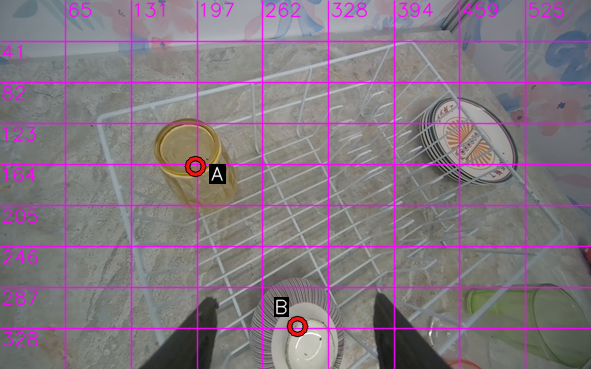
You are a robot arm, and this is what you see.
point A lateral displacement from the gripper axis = 0.093 m left
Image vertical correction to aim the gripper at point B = Down
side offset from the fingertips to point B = 0.008 m right
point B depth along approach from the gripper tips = 0.062 m
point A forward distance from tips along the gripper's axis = 0.133 m
